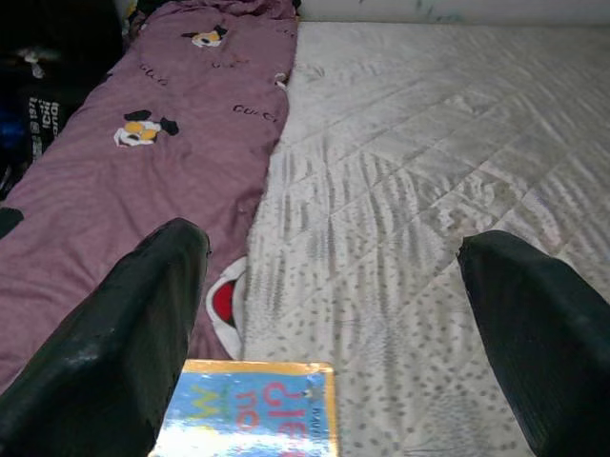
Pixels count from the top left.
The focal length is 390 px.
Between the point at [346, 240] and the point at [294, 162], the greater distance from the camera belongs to the point at [294, 162].
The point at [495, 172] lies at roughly 712 millimetres from the camera.
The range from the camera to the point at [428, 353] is 462 millimetres.
